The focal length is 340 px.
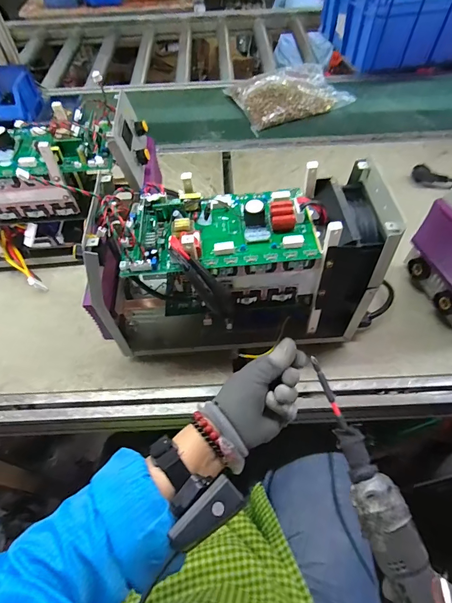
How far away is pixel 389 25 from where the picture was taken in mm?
954

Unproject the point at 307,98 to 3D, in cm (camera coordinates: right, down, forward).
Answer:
(21.4, -53.2, 89.5)

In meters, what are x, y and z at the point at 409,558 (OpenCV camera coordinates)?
(0.149, 0.209, 0.278)

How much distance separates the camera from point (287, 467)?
578 mm

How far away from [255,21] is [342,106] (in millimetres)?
733

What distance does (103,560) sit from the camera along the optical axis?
0.287 m

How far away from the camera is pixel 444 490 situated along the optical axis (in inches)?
36.08

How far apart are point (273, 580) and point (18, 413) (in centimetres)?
41.5

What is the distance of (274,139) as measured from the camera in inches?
34.10

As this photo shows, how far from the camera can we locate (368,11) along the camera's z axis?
964 millimetres

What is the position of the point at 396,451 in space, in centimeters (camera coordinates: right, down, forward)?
(43.7, 38.3, 87.3)

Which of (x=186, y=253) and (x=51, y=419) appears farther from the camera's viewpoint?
(x=51, y=419)

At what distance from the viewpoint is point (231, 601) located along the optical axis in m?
0.408

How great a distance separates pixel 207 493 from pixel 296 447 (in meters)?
0.418

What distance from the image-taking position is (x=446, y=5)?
93.1cm

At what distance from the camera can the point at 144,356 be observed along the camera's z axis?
0.535 metres

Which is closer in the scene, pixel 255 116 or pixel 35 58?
pixel 255 116

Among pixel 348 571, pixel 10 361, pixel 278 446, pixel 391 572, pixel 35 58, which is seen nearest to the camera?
pixel 391 572

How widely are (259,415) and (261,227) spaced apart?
218mm

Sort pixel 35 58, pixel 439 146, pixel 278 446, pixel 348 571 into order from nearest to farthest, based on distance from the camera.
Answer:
pixel 348 571 → pixel 278 446 → pixel 439 146 → pixel 35 58

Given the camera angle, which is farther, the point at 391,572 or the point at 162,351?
the point at 162,351

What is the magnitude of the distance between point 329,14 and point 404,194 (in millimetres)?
861

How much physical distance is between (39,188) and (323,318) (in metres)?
0.480
